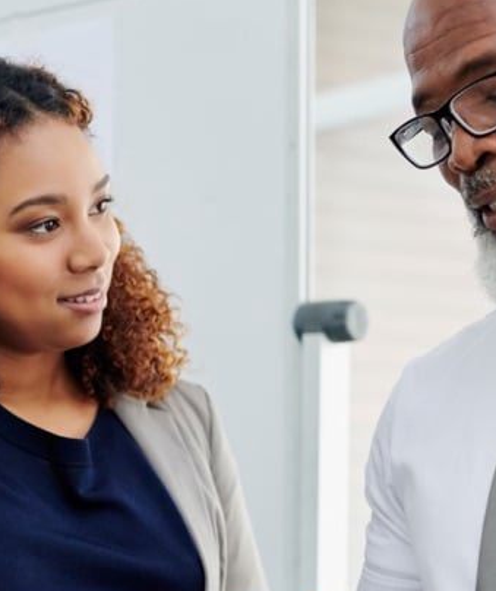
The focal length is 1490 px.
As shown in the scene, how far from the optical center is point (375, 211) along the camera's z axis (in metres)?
2.05

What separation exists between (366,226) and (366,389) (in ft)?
0.76

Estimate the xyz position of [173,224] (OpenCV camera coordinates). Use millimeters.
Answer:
(-58, -55, 1166)

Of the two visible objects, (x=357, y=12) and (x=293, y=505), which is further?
(x=357, y=12)

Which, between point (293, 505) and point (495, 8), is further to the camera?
point (293, 505)

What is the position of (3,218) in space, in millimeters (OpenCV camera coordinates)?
(-115, -36, 700)

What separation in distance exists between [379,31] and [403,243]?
0.29 metres

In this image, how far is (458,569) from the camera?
0.68 metres

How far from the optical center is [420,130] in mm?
681

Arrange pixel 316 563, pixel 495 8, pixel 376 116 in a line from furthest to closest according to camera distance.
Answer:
pixel 376 116 > pixel 316 563 > pixel 495 8

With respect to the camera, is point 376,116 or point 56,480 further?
point 376,116

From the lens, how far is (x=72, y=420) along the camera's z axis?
0.71 meters

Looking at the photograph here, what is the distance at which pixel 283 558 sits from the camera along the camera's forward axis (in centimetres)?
109

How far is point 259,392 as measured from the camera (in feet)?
3.65

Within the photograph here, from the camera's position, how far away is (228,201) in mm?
1139

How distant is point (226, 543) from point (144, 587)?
0.07 meters

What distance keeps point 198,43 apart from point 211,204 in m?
0.12

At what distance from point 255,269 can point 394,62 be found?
1002 millimetres

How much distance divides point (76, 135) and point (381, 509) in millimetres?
238

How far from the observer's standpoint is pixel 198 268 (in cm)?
115

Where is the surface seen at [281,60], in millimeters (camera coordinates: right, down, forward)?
(25, -173, 1111)

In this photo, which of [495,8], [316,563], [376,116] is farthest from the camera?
[376,116]

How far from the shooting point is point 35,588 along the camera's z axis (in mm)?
653
